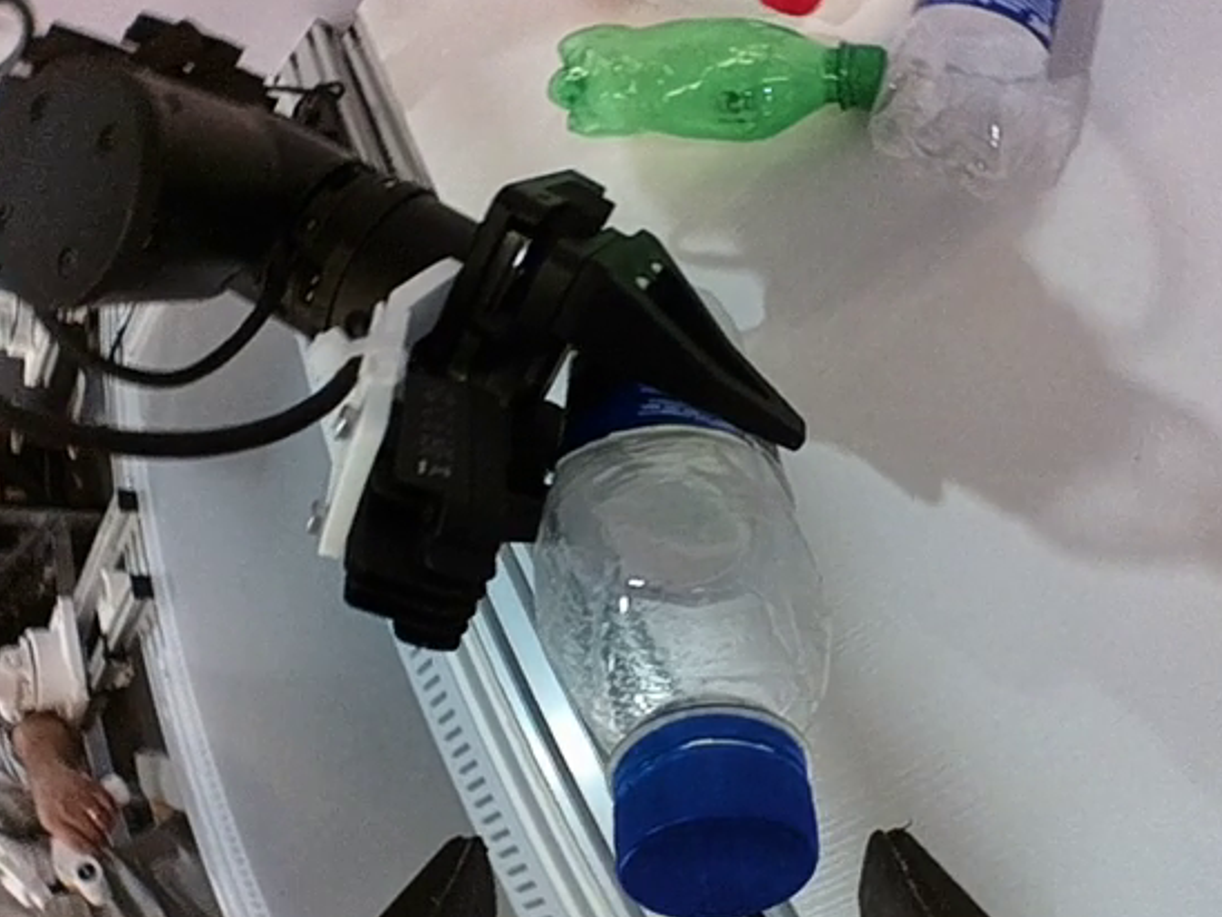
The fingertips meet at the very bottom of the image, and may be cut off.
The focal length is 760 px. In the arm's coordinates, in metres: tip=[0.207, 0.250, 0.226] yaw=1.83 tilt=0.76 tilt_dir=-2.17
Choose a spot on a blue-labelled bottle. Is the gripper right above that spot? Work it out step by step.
Blue-labelled bottle: at (988, 41)
Going straight down, the gripper lands at: (677, 876)
Error right in the picture ≈ 0.044 m
Error up in the picture ≈ 0.236 m
Picture right, in the arm's axes = (cos(yaw), sin(yaw)) = (cos(1.83), sin(1.83)) = (-0.256, 0.967)
Picture up, in the arm's axes = (-sin(yaw), cos(yaw)) = (-0.967, -0.256)
Move = error right * picture right + error up * picture up = 0.044 * (-0.256, 0.967) + 0.236 * (-0.967, -0.256) = (-0.239, -0.018) m
Goal = tip + move = (0.207, 0.250) + (-0.239, -0.018) = (-0.032, 0.232) m
Distance to move = sqrt((-0.239)^2 + (-0.018)^2) = 0.240 m
Lined up (within 0.02 m)? 0.240 >= 0.02, so no
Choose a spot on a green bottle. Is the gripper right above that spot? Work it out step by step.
Green bottle: at (699, 72)
Going straight down, the gripper lands at: (677, 876)
Error right in the picture ≈ -0.084 m, after correcting for the viewing angle (in raw pixels, the point is right of the landing spot)
Error up in the picture ≈ 0.263 m
Picture right, in the arm's axes = (cos(yaw), sin(yaw)) = (cos(1.83), sin(1.83)) = (-0.256, 0.967)
Picture up, in the arm's axes = (-sin(yaw), cos(yaw)) = (-0.967, -0.256)
Move = error right * picture right + error up * picture up = -0.084 * (-0.256, 0.967) + 0.263 * (-0.967, -0.256) = (-0.233, -0.149) m
Goal = tip + move = (0.207, 0.250) + (-0.233, -0.149) = (-0.026, 0.101) m
Distance to move = sqrt((-0.233)^2 + (-0.149)^2) = 0.277 m
Lined up (within 0.02 m)? 0.277 >= 0.02, so no
